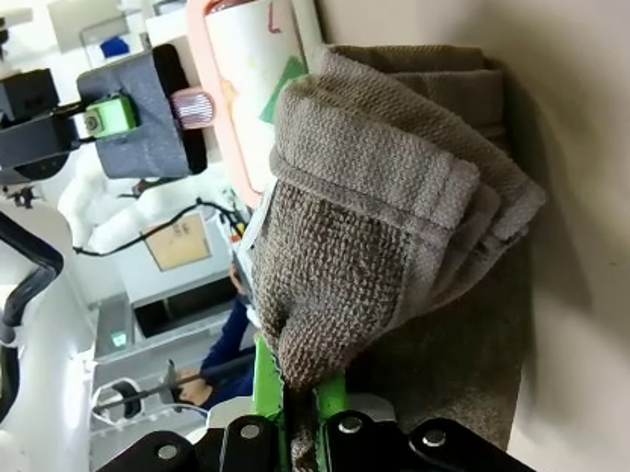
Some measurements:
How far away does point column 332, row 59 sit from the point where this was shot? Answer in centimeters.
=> 12.8
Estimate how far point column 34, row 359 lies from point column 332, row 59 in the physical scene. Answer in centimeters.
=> 436.3
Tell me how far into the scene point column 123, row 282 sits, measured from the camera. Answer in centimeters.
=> 531.8
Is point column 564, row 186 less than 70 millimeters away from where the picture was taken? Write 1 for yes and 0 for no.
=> 0
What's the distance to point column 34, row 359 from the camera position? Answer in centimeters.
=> 379.5
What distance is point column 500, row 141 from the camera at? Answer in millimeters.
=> 160
